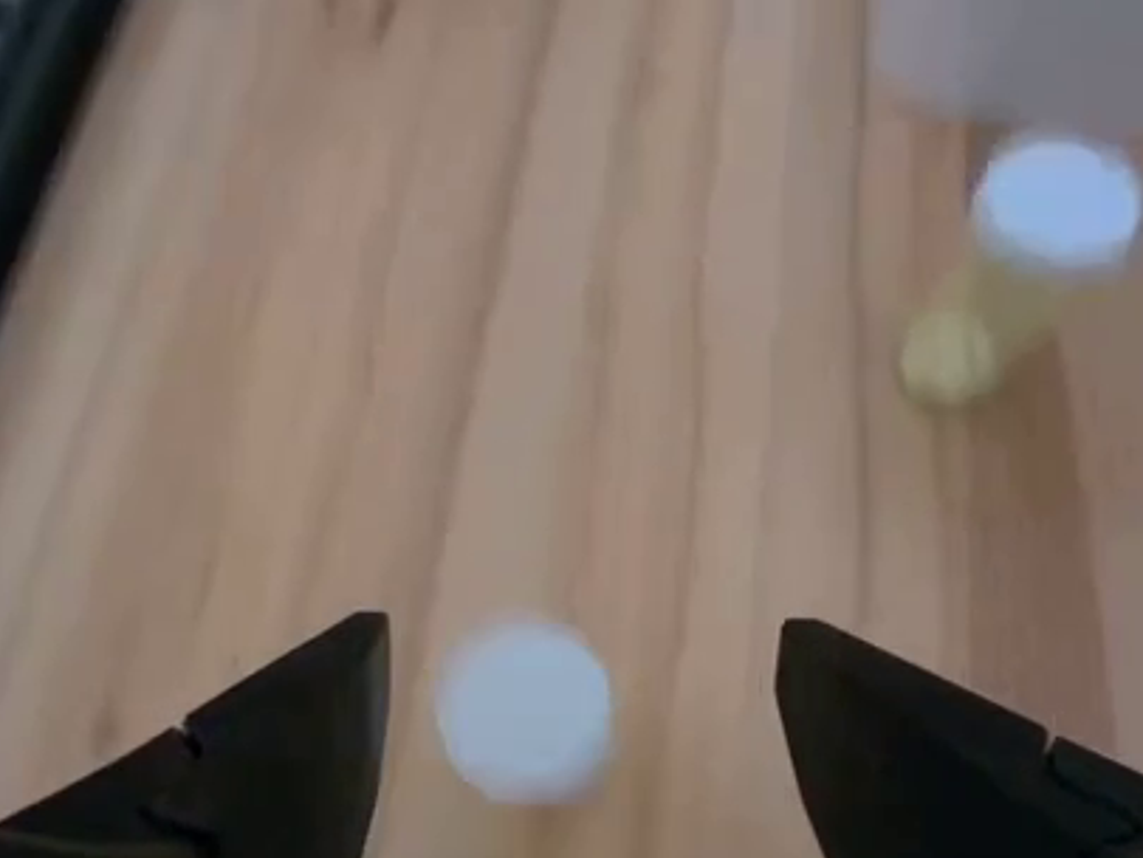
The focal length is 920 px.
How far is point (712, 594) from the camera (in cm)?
19.9
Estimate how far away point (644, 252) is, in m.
0.23
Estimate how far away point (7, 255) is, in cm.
24.5
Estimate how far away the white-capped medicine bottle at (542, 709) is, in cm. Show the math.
Actual span ≈ 2.7 cm
Edge pixels: (436, 709), (613, 709)
Apparent span = 613 − 436 = 177 px
Distance from the camera = focal length × actual span / apparent span = 920 × 2.7 / 177 = 14.0 cm
